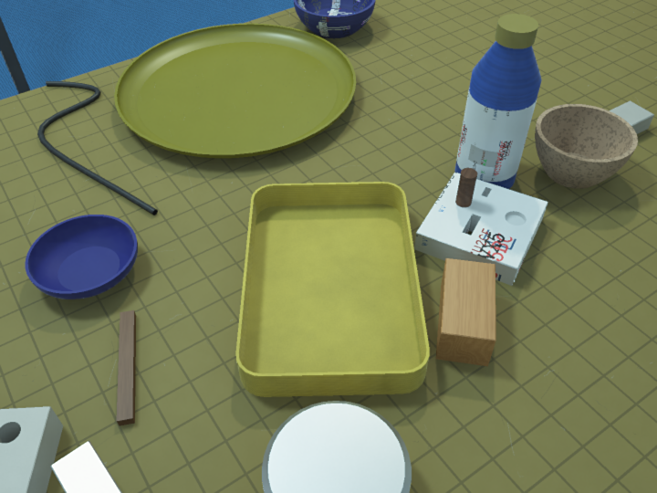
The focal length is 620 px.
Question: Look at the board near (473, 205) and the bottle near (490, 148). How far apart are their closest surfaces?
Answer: 0.5cm.

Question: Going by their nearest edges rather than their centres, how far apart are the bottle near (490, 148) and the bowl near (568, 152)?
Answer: 1.2cm.

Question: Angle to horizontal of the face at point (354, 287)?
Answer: 0 deg.

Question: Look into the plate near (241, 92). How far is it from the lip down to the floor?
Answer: 1.3cm.

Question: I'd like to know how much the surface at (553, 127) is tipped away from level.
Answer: 72 deg.

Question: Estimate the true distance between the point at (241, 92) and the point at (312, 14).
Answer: 13.7cm.

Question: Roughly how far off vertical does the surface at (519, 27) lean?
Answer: 89 deg.

